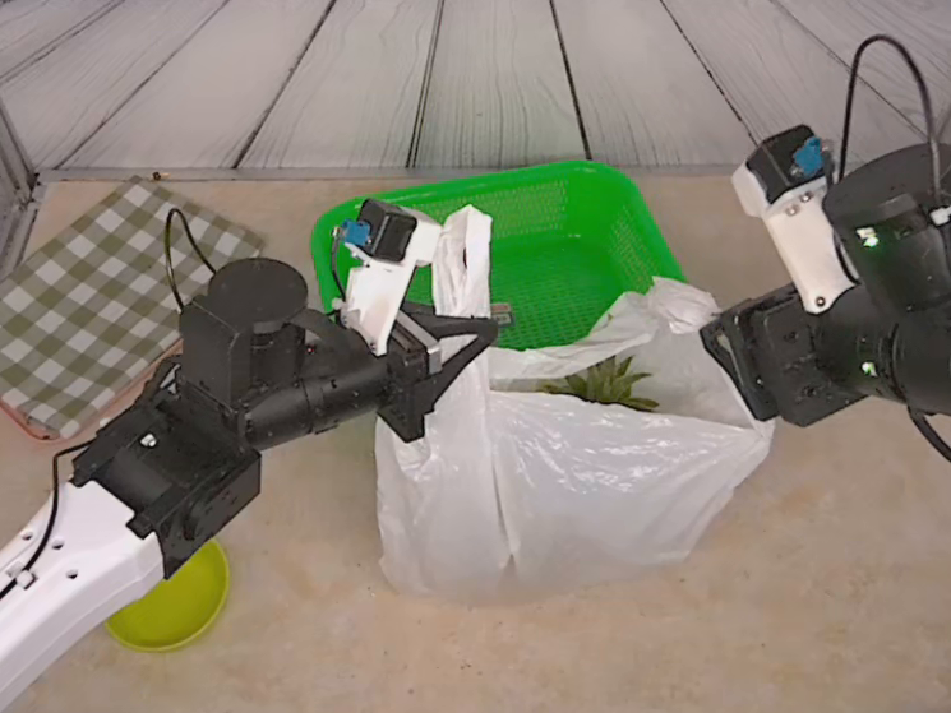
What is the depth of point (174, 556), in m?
0.525
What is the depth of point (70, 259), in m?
1.140
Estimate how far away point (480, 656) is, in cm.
85.3
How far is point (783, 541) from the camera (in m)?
0.925
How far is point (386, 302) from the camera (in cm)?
60.8
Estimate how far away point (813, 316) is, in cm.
50.2
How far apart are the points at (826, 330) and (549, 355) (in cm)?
26.6
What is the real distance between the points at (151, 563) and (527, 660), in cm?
46.2
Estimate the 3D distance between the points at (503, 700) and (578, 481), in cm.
26.4
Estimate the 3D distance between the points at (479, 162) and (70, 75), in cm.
51.8
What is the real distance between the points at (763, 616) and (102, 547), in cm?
63.7
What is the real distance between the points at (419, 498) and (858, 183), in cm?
40.2
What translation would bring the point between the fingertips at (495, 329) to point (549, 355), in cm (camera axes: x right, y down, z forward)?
4.4, 2.4, 4.8
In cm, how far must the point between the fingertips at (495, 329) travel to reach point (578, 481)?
12.6
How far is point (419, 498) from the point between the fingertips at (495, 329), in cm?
13.8
